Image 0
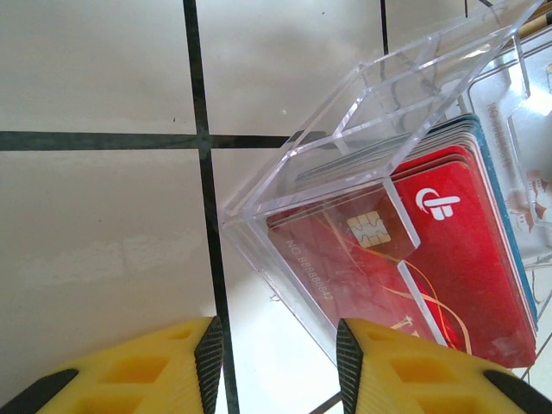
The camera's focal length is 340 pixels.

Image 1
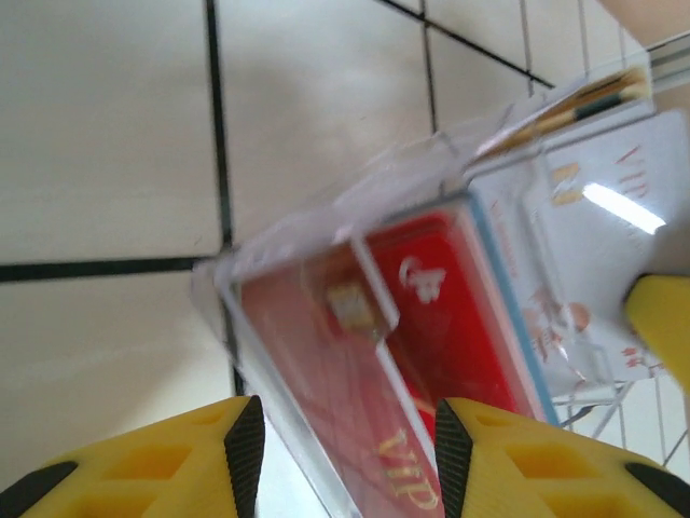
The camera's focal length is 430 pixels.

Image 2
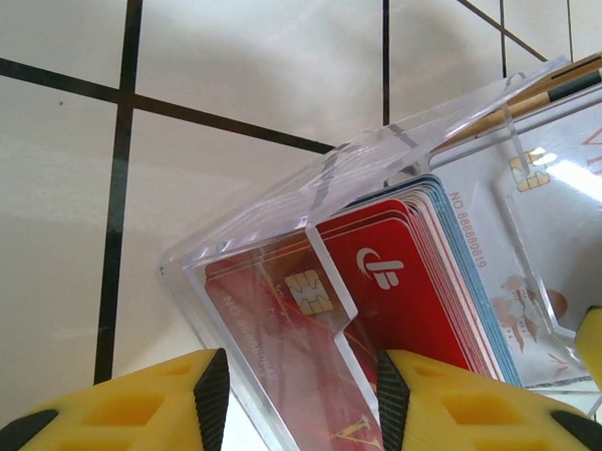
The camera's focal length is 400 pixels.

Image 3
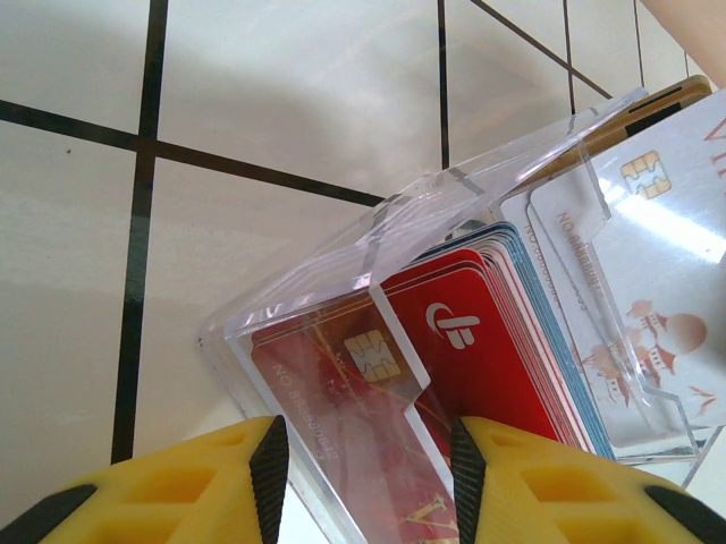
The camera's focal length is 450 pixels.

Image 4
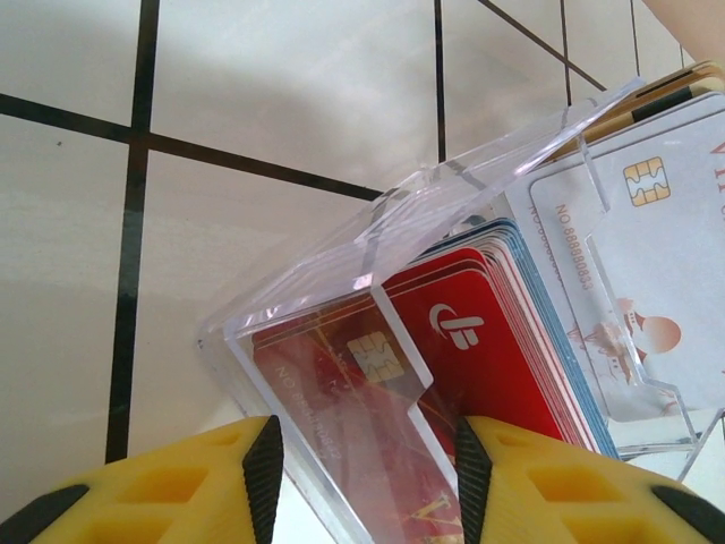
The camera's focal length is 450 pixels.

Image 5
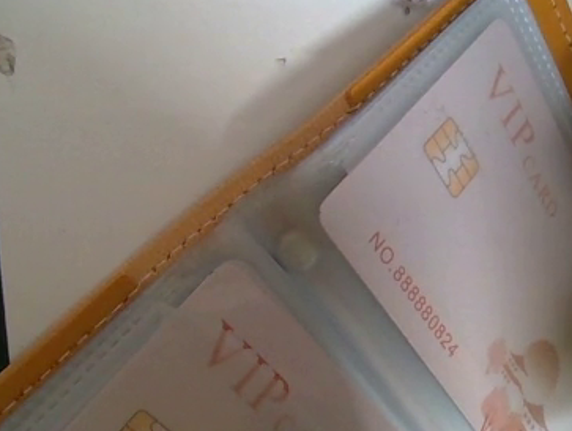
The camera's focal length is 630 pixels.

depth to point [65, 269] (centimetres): 8.9
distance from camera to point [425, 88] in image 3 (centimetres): 16.3
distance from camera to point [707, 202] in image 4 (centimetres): 11.3
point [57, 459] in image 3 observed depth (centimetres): 8.5
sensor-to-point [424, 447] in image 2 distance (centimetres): 6.2
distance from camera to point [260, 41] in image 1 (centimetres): 12.8
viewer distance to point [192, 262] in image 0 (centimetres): 9.4
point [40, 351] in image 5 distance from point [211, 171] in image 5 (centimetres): 3.5
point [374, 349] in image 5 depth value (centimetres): 9.9
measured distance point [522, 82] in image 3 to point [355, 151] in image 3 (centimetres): 11.2
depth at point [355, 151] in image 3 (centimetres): 13.9
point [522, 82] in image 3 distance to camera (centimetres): 20.5
